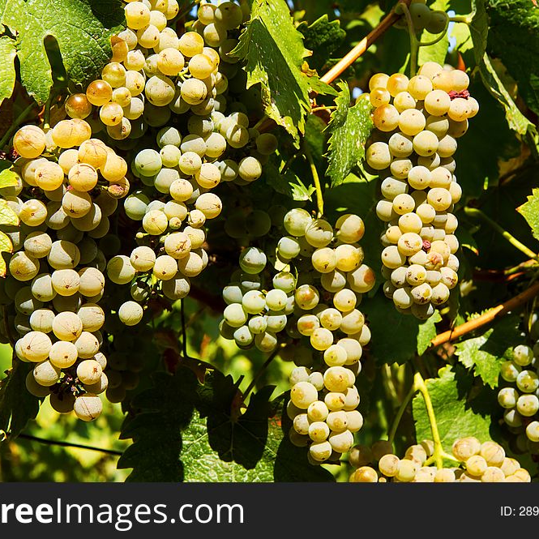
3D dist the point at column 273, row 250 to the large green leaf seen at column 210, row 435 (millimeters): 142
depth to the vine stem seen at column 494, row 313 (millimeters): 788
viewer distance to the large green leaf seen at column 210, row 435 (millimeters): 738
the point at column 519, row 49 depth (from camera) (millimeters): 764
